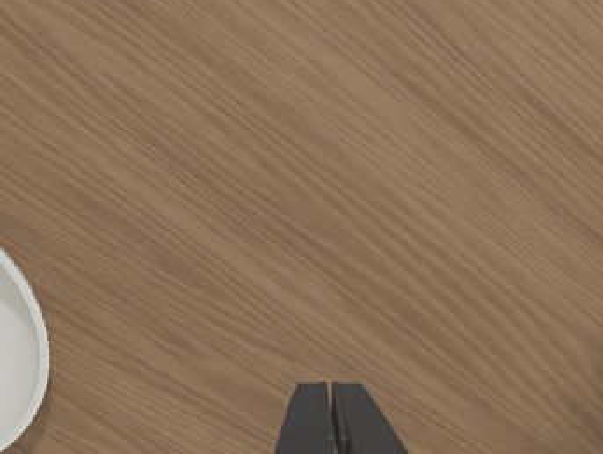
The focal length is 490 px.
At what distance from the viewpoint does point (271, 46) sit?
160 mm

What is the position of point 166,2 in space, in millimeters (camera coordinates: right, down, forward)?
(-43, -71, 155)

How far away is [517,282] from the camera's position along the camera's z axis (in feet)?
0.611

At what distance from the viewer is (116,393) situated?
0.621ft

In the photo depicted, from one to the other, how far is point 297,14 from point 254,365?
12.6cm

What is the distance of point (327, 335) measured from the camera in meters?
0.188

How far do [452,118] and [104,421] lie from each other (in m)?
0.174

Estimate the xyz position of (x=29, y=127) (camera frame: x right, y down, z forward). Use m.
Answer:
(-0.092, -0.033, 0.162)

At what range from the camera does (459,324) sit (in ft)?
0.621

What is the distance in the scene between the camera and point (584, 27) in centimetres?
16.4

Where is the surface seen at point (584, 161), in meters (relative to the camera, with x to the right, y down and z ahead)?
(0.098, -0.023, 0.176)

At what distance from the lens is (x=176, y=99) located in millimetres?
163

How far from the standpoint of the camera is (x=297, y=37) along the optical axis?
160mm

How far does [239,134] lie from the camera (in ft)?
0.547
